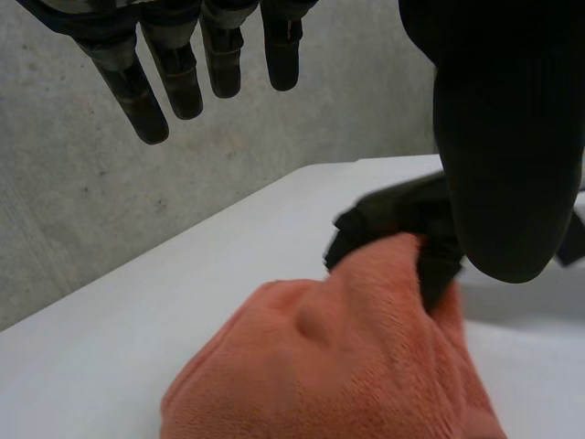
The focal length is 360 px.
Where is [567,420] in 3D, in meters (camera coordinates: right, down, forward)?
(0.163, 0.118, 0.213)

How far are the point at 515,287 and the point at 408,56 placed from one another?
52.26 inches

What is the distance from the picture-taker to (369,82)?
1.229m

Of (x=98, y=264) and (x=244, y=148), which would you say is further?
(x=244, y=148)

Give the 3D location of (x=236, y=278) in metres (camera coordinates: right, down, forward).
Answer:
(-0.077, 0.076, 0.485)

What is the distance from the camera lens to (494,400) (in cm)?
23.4

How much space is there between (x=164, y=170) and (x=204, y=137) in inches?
4.74

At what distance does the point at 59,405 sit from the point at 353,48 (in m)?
1.170

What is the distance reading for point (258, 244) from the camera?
1.878 feet

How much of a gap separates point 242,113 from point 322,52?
1.204 feet

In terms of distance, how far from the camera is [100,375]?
0.366m

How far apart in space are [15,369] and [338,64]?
105.7 centimetres

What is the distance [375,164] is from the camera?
81.6cm

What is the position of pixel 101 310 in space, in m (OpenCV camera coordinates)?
(-0.274, 0.126, 0.510)

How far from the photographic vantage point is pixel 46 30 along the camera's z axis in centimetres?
56.1

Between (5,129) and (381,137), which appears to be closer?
(5,129)

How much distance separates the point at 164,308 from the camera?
46.2 cm

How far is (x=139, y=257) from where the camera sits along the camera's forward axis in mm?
682

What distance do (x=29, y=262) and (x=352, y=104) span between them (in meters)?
0.965

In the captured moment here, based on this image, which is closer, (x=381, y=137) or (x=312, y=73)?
(x=312, y=73)

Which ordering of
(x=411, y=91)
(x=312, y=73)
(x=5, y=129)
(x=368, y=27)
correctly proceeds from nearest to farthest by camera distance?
1. (x=5, y=129)
2. (x=312, y=73)
3. (x=368, y=27)
4. (x=411, y=91)

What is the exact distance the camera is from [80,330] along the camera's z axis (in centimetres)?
46.9

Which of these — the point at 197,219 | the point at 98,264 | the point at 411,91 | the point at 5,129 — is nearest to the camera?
the point at 5,129
